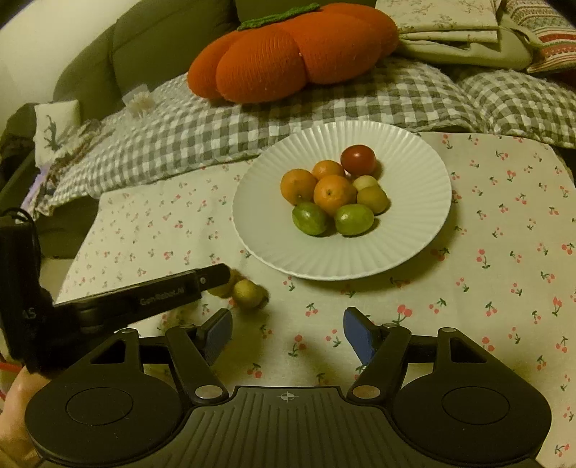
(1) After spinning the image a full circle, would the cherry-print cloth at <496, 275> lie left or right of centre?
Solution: Right
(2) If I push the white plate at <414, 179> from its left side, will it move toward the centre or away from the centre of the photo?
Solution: Away from the centre
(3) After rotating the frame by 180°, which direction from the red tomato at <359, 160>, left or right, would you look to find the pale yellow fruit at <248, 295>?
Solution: Right
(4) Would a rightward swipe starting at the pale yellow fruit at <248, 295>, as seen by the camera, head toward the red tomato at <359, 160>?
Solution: Yes
